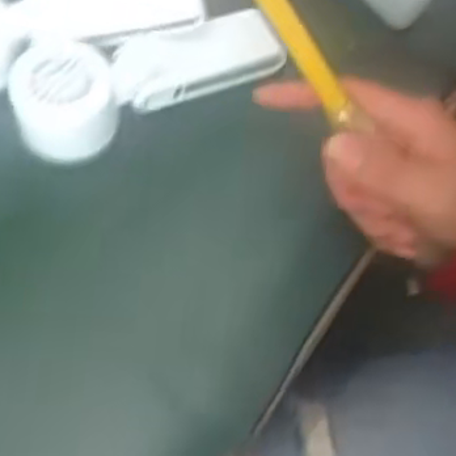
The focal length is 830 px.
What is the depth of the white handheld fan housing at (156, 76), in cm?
50.6
